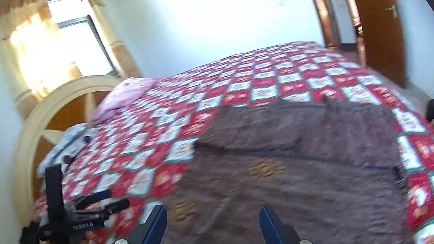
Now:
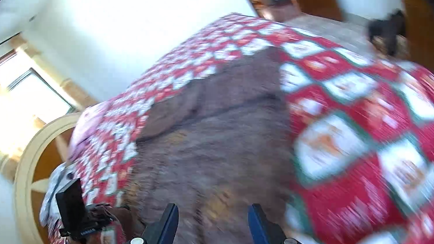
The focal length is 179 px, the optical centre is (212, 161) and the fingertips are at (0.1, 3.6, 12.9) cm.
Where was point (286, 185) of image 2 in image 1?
out of view
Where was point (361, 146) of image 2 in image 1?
out of view
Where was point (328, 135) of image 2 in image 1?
out of view
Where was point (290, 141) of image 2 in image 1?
[409, 234]
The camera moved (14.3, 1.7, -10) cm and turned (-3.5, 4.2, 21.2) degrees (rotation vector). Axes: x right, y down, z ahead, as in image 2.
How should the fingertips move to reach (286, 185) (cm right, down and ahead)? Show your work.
Match in image 1: out of view, so can't triangulate
Estimated depth ≈ 18.2 cm
Right of the camera ≈ 8.1 cm
Down from the camera ≈ 2.7 cm
Offset = (right, down, depth) - fingertips = (8.1, 2.7, 18.2) - (0.1, 3.6, 12.9) = (8.0, -0.9, 5.3) cm
Between the fingers? no
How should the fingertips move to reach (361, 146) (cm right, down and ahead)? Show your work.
Match in image 1: out of view, so can't triangulate
Estimated depth ≈ 13.8 cm
Right of the camera ≈ 15.6 cm
Down from the camera ≈ -1.5 cm
Offset = (right, down, depth) - fingertips = (15.6, -1.5, 13.8) - (0.1, 3.6, 12.9) = (15.5, -5.1, 0.9) cm
Between the fingers? no
